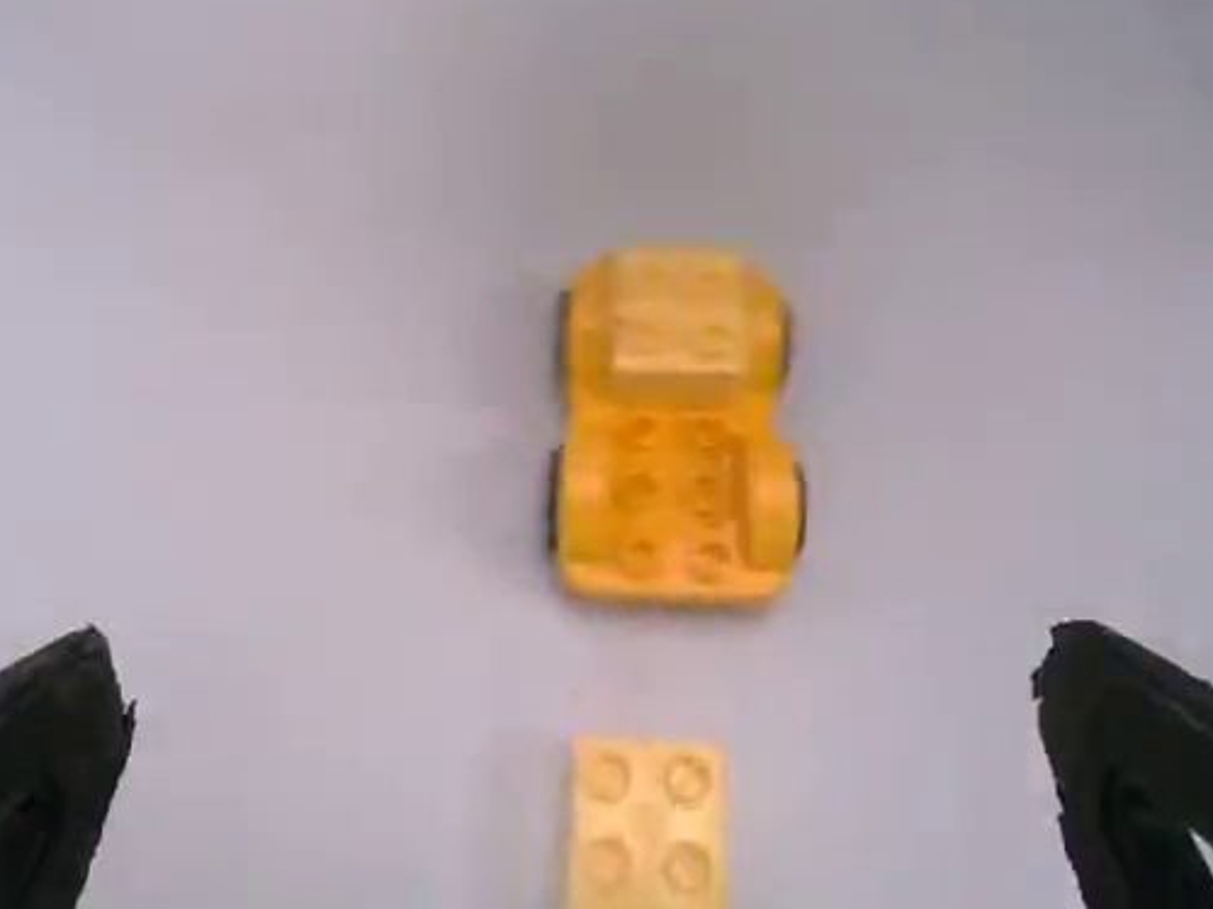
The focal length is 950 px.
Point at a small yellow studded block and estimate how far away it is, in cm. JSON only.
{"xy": [650, 808], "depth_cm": 19.2}
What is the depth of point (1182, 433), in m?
0.262
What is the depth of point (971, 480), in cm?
25.4
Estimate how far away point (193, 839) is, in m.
0.207
